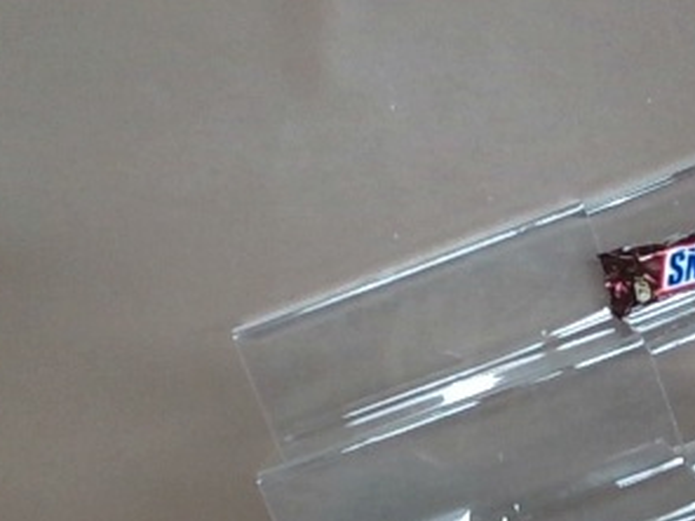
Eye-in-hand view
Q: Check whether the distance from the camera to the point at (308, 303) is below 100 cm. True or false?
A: True.
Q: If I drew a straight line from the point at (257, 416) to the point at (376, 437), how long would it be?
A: Somewhere around 8.3 cm.
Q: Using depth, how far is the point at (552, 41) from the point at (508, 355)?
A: Roughly 19.4 cm.
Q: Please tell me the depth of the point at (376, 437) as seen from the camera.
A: Depth: 56.7 cm.
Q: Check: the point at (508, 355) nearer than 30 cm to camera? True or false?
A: False.
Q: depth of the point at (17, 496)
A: The depth is 61.9 cm.
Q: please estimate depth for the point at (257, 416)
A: Estimated at 60.0 cm.
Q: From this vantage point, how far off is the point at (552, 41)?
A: Depth: 56.8 cm.
